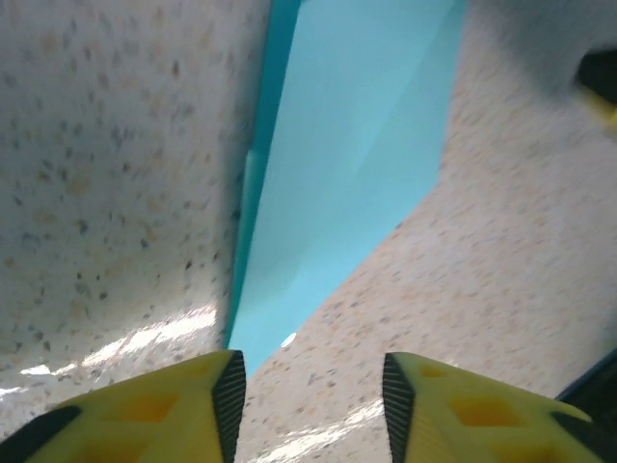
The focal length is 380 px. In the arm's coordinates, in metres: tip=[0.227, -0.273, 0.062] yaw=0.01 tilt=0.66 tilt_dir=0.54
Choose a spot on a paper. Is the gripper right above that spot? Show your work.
Paper: pixel (347, 164)
Where the gripper would land: (238, 309)
Error right in the picture ~ 0.047 m
Error up in the picture ~ 0.052 m
Picture right, in the arm's axes = (cos(yaw), sin(yaw)) = (cos(0.01), sin(0.01)) = (1.000, 0.010)
Picture up, in the arm's axes = (-sin(yaw), cos(yaw)) = (-0.010, 1.000)
Move = error right * picture right + error up * picture up = 0.047 * (1.000, 0.010) + 0.052 * (-0.010, 1.000) = (0.046, 0.052) m
Target = tip + move = (0.227, -0.273) + (0.046, 0.052) = (0.273, -0.221) m
Distance to move = sqrt(0.046**2 + 0.052**2) = 0.069 m
Lined up (within 0.02 m)? 0.069 >= 0.02, so no
